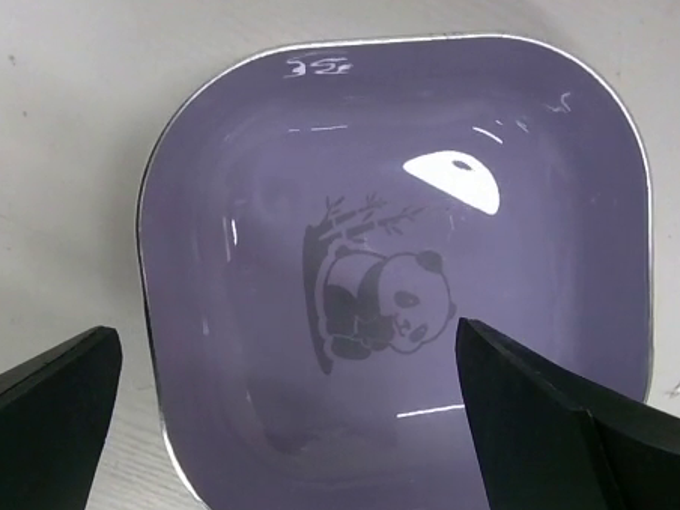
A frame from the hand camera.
- Does the purple plate seen at 516,258 sit beyond the 4 inches mark from the camera? Format: JSON
- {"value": true}
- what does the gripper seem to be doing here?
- reaching for a dish, maybe to pick it up
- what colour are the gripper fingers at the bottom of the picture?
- black
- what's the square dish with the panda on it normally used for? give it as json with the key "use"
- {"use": "holding or serving food"}
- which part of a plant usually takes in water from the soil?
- the roots
